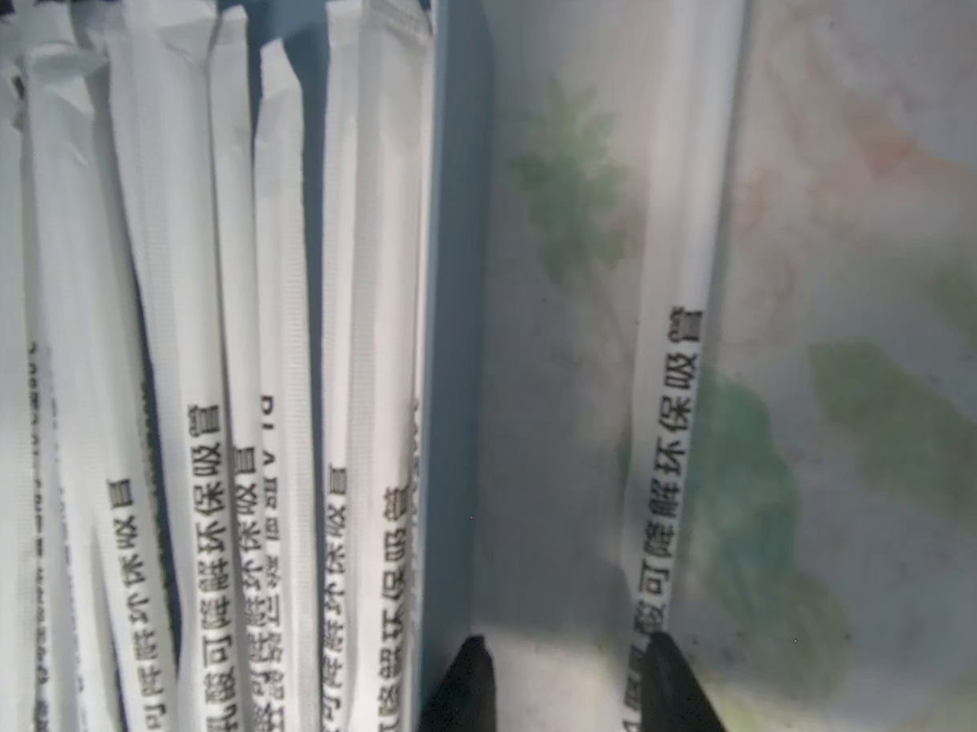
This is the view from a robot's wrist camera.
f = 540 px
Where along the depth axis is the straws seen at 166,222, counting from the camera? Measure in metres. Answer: 0.110
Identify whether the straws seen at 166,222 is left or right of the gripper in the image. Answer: left
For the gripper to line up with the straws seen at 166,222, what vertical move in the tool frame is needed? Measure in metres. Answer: up by 0.059
